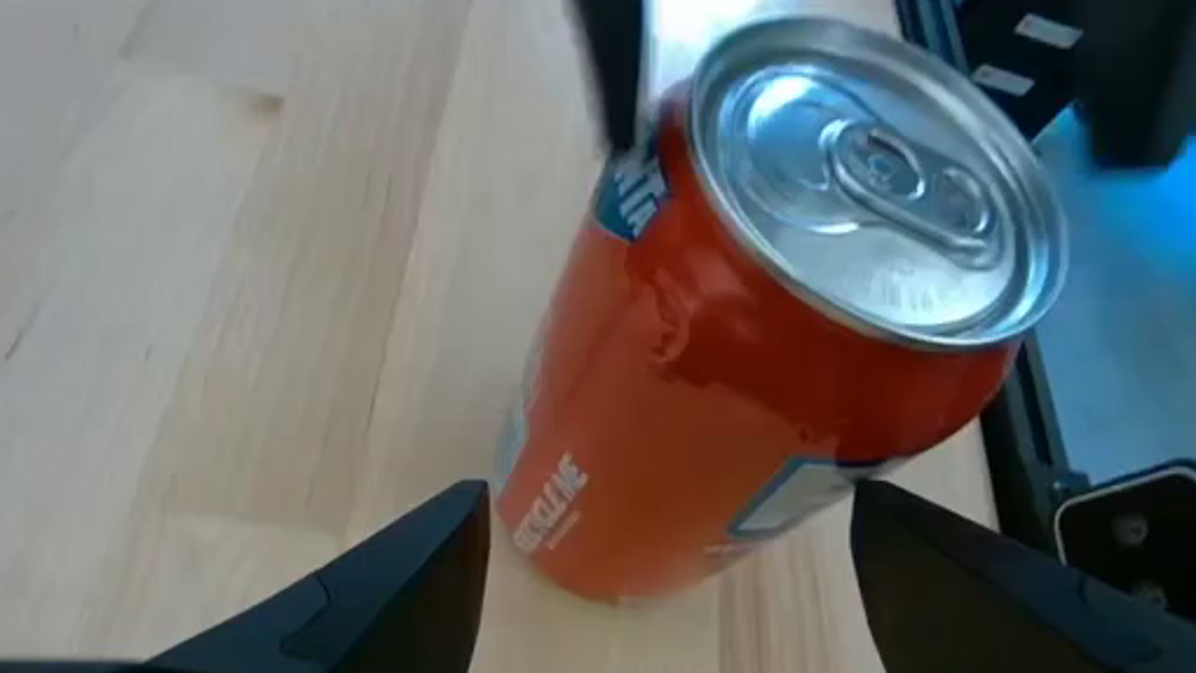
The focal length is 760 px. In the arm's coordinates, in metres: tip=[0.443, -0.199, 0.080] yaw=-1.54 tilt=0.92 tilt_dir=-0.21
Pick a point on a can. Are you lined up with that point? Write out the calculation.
Can: at (807, 287)
Spot straight below the gripper: (532, 634)
Gap right in the image ≈ 0.003 m
Gap up in the image ≈ 0.013 m
Image right, in the arm's axes = (cos(yaw), sin(yaw)) = (cos(-1.54), sin(-1.54)) = (0.031, -1.000)
Image up, in the arm's axes = (-sin(yaw), cos(yaw)) = (1.000, 0.031)
Move = gap right × image right + gap up × image up = 0.003 × (0.031, -1.000) + 0.013 × (1.000, 0.031) = (0.013, -0.003) m
New position = tip + move = (0.443, -0.199) + (0.013, -0.003) = (0.456, -0.202) m
Distance to move = √(0.013² + (-0.003)²) = 0.013 m
Lined up (within 0.02 m)? 0.013 < 0.02, so yes
